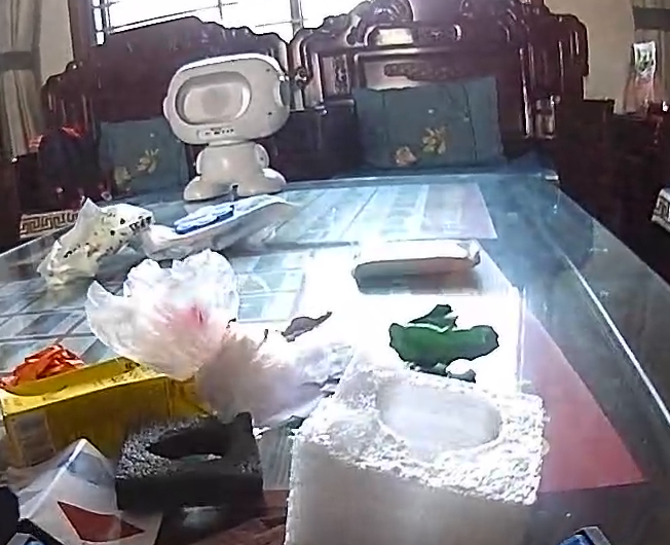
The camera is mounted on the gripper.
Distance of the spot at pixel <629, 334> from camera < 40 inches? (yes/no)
yes
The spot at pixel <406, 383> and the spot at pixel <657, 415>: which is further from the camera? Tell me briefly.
Probably the spot at pixel <657, 415>.
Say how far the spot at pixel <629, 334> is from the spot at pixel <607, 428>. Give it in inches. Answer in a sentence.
I get 5.9 inches.
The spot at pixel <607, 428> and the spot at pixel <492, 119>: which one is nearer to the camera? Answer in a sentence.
The spot at pixel <607, 428> is the nearer one.
